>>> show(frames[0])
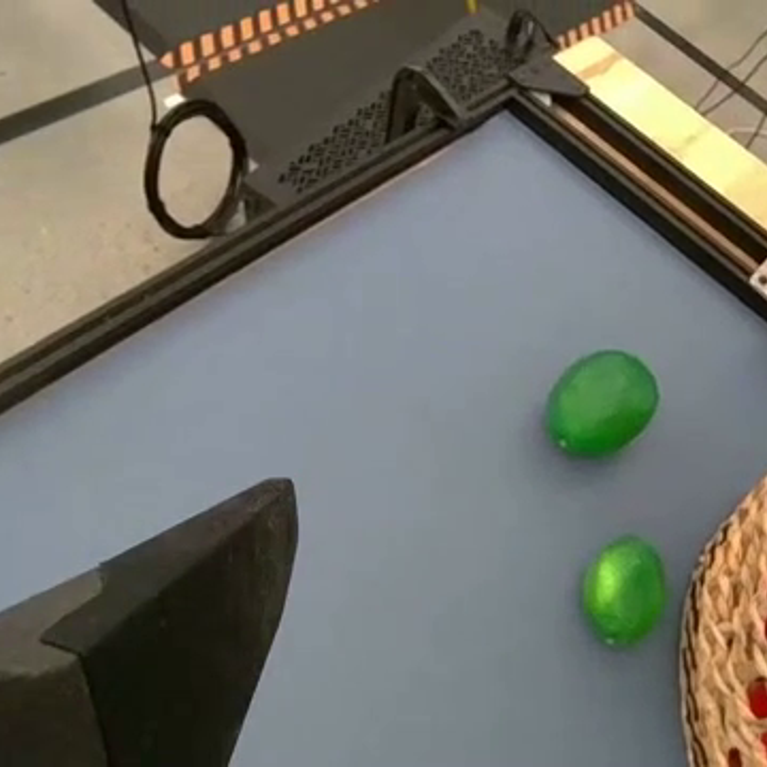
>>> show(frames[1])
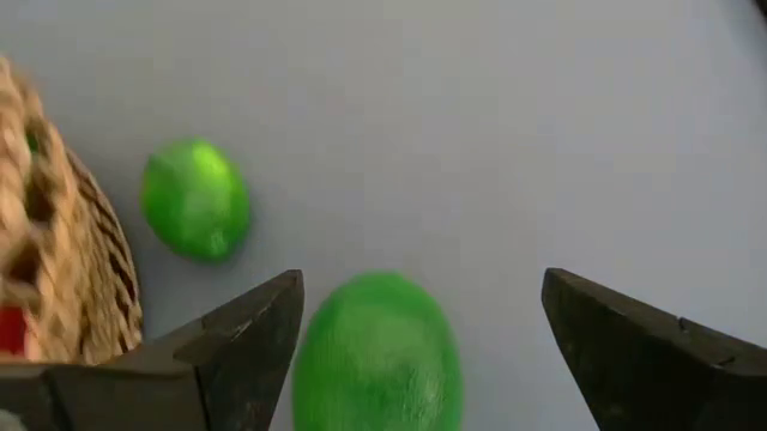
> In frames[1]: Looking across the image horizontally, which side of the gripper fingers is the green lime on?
left
